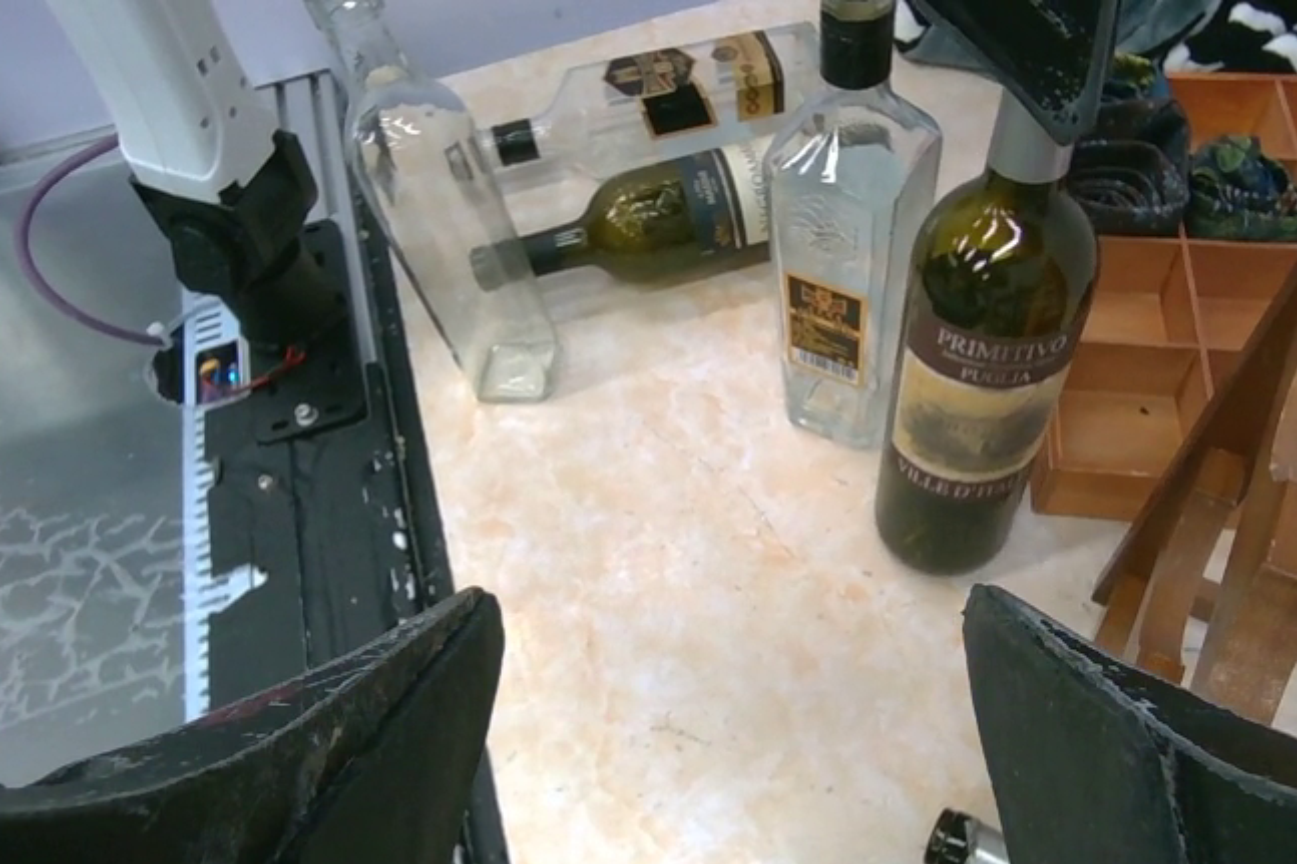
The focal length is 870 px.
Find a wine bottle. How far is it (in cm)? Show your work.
Location: (1007, 245)
Endpoints: (906, 312), (1065, 365)
Apparent span = sqrt((1065 - 906)^2 + (365 - 312)^2) = 168 px
Actual span: about 6.7 cm
Distance = focal length * actual span / apparent span = 870 * 6.7 / 168 = 34.7 cm
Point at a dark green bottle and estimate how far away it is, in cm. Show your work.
Location: (670, 221)
Endpoints: (640, 170), (665, 279)
Apparent span = sqrt((665 - 640)^2 + (279 - 170)^2) = 112 px
Actual span: about 7.1 cm
Distance = focal length * actual span / apparent span = 870 * 7.1 / 112 = 55.2 cm
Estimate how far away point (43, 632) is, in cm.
48.9
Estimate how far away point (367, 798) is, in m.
0.096
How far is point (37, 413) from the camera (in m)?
0.577
